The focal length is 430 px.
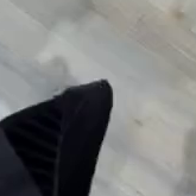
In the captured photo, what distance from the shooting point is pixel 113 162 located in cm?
50.6

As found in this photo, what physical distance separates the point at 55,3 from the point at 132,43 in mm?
106

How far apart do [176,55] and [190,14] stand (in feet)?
0.163

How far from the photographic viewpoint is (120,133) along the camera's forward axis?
0.504m

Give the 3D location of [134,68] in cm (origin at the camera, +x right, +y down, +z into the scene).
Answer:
(4.1, -3.4, 50.3)

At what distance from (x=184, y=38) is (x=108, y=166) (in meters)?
0.167

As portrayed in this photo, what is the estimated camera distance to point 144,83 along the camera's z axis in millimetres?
499

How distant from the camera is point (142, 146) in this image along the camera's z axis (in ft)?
1.629

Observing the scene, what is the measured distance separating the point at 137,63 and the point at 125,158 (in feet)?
0.353

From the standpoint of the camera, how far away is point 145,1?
1.647 feet

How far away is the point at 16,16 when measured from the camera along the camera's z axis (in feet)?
1.800

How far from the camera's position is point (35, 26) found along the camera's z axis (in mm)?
541

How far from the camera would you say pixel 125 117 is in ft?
1.653

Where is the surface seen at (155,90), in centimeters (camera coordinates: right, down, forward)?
(6.4, -0.8, 49.4)

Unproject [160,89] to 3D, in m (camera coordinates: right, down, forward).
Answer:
(0.070, -0.009, 0.492)

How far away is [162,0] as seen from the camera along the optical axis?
1.627 feet
